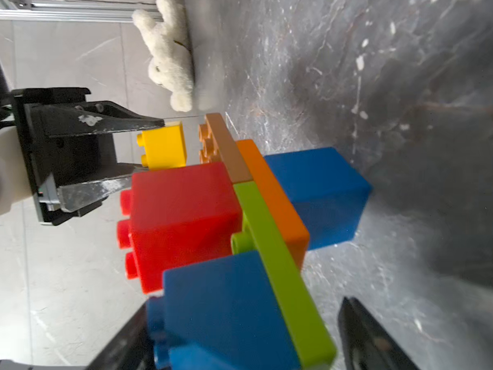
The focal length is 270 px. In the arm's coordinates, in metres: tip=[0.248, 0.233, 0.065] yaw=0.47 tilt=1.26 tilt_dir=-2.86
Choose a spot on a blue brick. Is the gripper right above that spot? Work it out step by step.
Blue brick: pixel (326, 189)
Spot straight below the gripper: (388, 274)
Error right in the picture: about -0.019 m
Error up in the picture: about 0.030 m
Picture right, in the arm's axes = (cos(yaw), sin(yaw)) = (cos(0.47), sin(0.47)) = (0.892, 0.453)
Picture up, in the arm's axes = (-sin(yaw), cos(yaw)) = (-0.453, 0.892)
Move = error right * picture right + error up * picture up = -0.019 * (0.892, 0.453) + 0.030 * (-0.453, 0.892) = (-0.031, 0.018) m
New position = tip + move = (0.248, 0.233) + (-0.031, 0.018) = (0.217, 0.251) m
Distance to move = sqrt((-0.031)^2 + 0.018^2) = 0.036 m
Lined up (within 0.02 m)? 0.036 >= 0.02, so no
